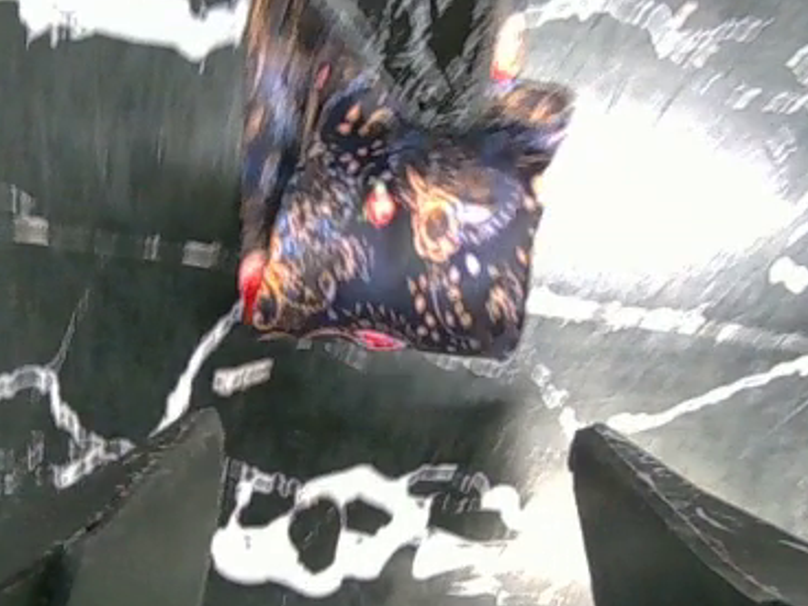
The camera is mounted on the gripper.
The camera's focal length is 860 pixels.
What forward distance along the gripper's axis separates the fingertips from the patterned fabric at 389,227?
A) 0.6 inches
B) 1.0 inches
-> B
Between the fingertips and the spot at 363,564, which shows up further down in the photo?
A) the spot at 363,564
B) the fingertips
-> A
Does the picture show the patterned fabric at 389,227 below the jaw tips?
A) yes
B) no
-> B
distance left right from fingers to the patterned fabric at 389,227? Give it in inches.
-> left by 0.1 inches
